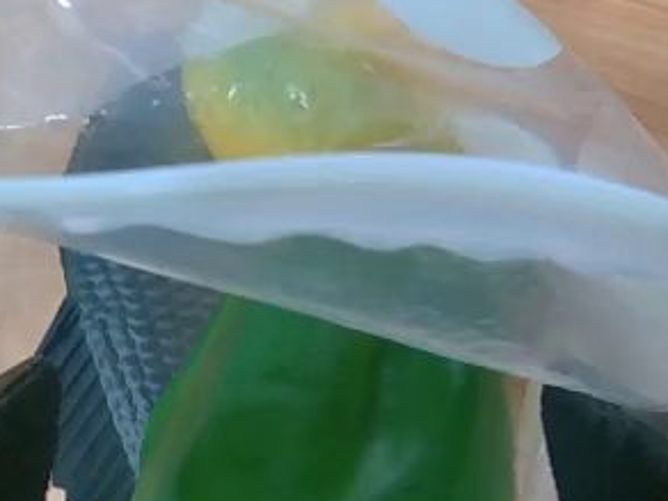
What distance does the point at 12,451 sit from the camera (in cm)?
12.6

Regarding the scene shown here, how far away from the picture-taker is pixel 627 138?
24.1cm

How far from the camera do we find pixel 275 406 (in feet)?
0.49

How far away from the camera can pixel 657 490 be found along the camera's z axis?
10.5 centimetres

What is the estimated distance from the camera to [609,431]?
0.12m

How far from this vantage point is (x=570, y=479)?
0.14 m

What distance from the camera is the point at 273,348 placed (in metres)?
0.15

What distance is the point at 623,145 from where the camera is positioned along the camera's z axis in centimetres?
23.9

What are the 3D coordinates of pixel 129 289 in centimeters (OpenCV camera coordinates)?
(-4.3, 0.8, 18.3)

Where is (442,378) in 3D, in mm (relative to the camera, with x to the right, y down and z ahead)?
(19, 22, 154)

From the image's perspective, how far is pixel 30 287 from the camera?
278 mm
